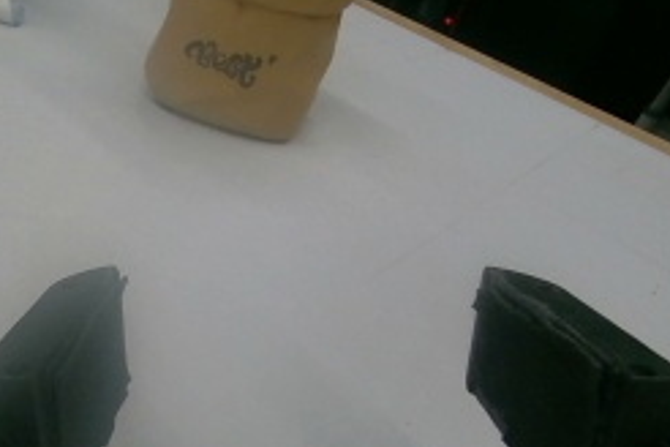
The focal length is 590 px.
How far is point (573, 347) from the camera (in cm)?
7.5
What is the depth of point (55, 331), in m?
0.08
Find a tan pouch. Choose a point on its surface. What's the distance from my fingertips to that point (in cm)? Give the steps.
Where the fingertips would meet: pixel (299, 325), depth ≈ 11.2 cm
Tan pouch: pixel (249, 47), depth ≈ 24.5 cm
Forward = object depth - fingertip depth = 24.5 - 11.2 = 13.3 cm
Right of the fingertips ≈ -1.0 cm
Down from the fingertips ≈ -10.7 cm
Straight-line distance = sqrt(forward^2 + right^2 + down^2) = sqrt(13.3^2 + (-1.0)^2 + (-10.7)^2) = 17.1 cm
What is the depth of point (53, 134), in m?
0.24
